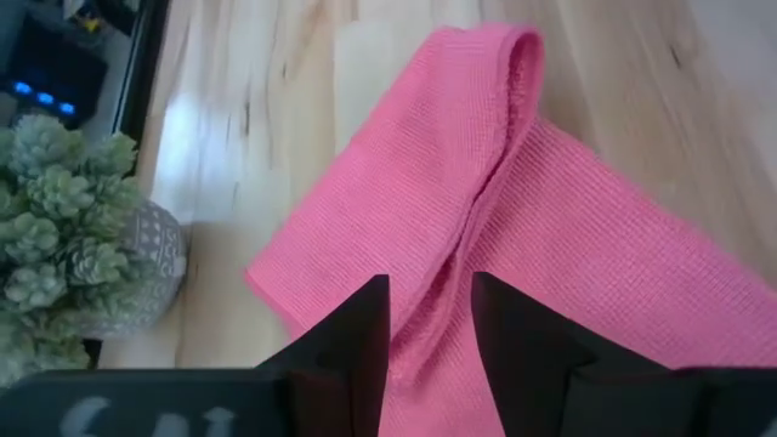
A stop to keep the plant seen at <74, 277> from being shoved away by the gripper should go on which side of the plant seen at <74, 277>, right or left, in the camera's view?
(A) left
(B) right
(A) left
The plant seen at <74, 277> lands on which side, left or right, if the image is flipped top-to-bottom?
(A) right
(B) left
(B) left
